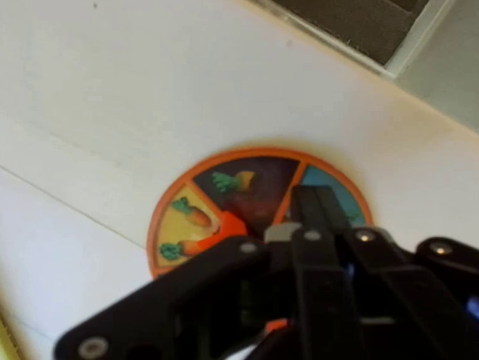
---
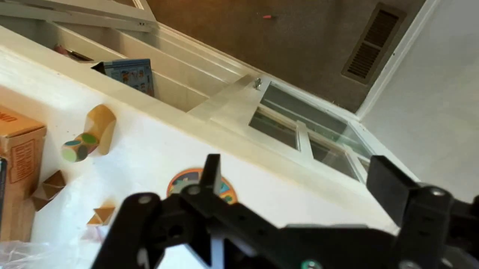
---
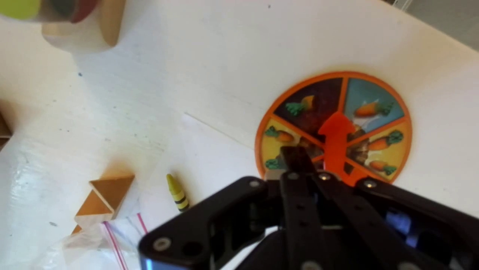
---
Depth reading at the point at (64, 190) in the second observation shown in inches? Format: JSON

{"answer_in": 15.4}

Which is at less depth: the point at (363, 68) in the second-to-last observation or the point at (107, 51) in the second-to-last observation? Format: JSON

{"answer": "point at (107, 51) in the second-to-last observation"}

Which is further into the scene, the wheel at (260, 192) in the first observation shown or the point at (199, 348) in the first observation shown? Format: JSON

{"answer": "wheel at (260, 192) in the first observation shown"}

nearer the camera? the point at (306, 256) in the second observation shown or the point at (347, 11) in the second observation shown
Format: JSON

{"answer": "point at (306, 256) in the second observation shown"}

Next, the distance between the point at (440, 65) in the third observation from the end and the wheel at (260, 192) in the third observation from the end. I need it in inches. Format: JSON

{"answer_in": 38.6}

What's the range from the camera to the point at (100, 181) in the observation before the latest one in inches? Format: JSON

{"answer_in": 14.8}

